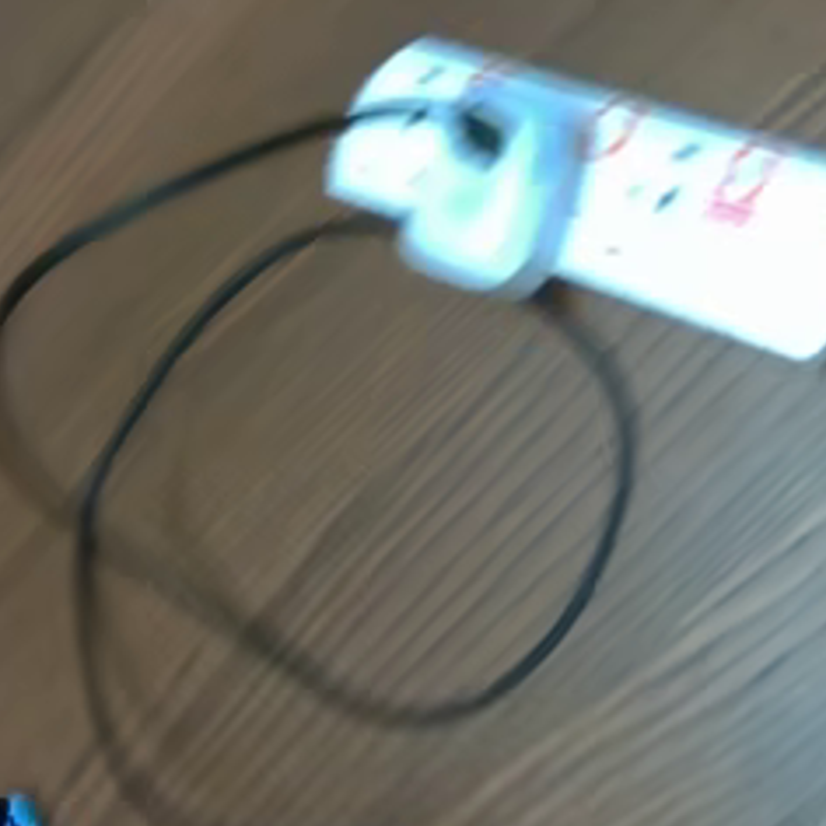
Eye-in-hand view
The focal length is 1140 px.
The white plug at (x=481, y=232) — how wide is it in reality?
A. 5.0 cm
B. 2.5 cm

A. 5.0 cm

